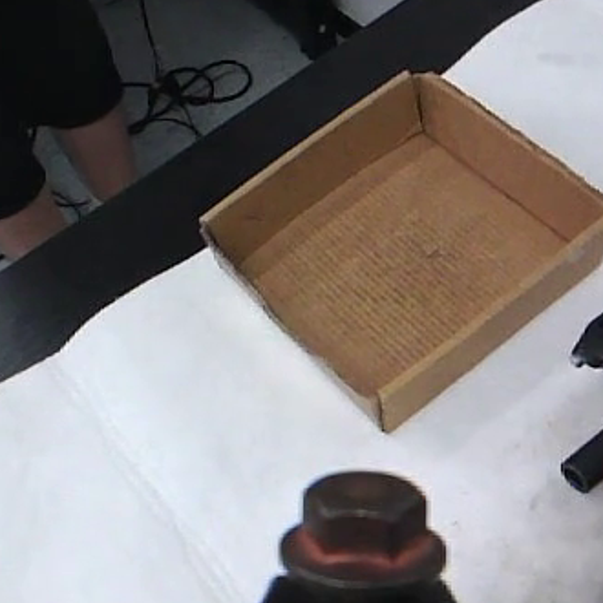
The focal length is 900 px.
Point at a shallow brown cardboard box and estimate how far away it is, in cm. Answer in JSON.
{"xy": [412, 249], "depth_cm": 50.0}
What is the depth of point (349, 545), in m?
0.105
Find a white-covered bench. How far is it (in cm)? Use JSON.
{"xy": [121, 539], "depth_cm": 44.0}
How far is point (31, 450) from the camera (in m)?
0.473
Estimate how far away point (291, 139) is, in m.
0.560
